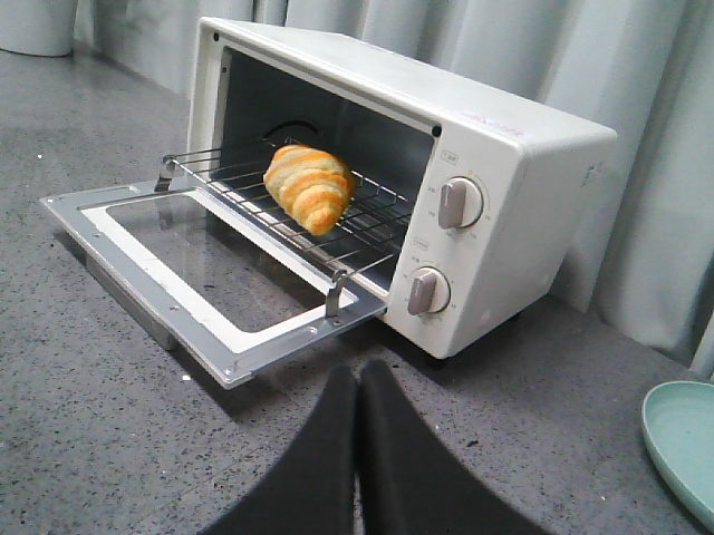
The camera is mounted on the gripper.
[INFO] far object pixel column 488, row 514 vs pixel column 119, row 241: pixel column 119, row 241
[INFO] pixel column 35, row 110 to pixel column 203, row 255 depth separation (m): 0.247
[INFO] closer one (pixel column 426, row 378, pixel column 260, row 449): pixel column 260, row 449
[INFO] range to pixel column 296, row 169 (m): 0.479
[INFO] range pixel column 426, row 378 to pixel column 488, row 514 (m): 0.397
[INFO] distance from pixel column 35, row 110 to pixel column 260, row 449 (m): 0.682
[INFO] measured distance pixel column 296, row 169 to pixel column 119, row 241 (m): 0.160
